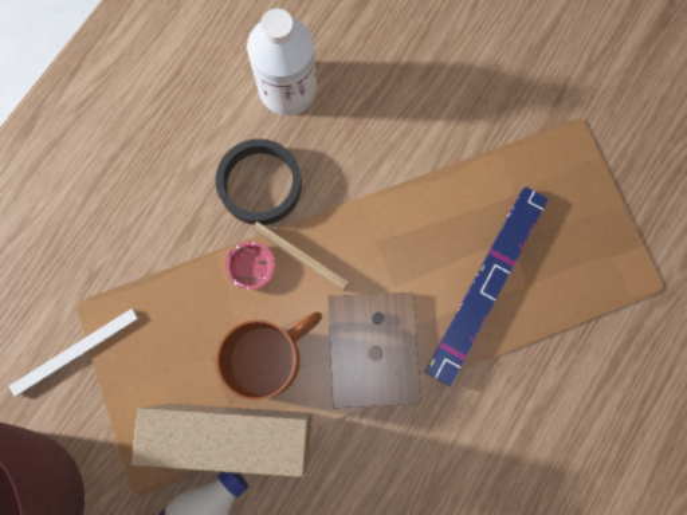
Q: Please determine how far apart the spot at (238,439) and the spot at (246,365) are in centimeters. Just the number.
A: 12
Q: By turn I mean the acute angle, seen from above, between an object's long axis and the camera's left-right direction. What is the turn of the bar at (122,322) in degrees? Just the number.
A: 34
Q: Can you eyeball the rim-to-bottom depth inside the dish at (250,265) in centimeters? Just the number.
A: 1
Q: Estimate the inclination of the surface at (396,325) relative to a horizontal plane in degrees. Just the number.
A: 0
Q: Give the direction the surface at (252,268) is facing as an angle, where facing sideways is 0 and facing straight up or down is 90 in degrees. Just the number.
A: 90
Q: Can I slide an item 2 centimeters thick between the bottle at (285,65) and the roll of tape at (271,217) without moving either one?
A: yes
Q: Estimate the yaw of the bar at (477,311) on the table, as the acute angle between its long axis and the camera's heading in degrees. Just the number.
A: 27
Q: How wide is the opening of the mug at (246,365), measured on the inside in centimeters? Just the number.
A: 7
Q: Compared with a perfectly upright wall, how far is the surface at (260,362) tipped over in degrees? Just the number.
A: 90
